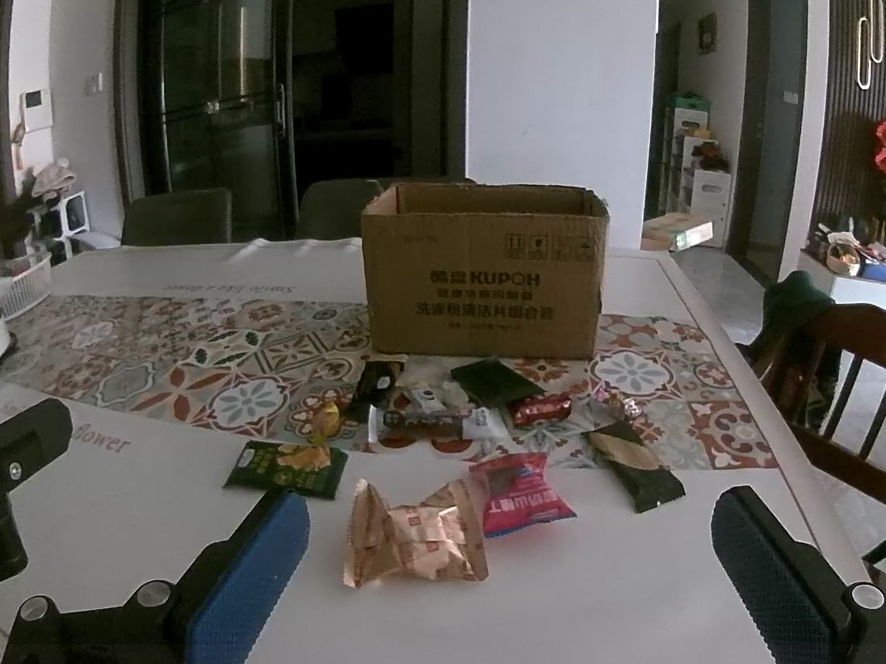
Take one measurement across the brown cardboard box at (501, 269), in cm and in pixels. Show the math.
Actual span ≈ 22.7 cm
Endpoints: (364, 267), (601, 272)
Span in the image = √((601 − 364)² + (272 − 267)²) = 237 px
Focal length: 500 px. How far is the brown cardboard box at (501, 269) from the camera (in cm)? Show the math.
Distance from the camera = focal length × actual span / span in the image = 500 × 22.7 / 237 = 47.9 cm
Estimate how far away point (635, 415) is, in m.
0.410
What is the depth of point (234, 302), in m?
0.635
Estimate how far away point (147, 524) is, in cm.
27.4
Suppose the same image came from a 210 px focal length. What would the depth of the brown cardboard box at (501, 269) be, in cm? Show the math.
Distance from the camera = focal length × actual span / span in the image = 210 × 22.7 / 237 = 20.1 cm
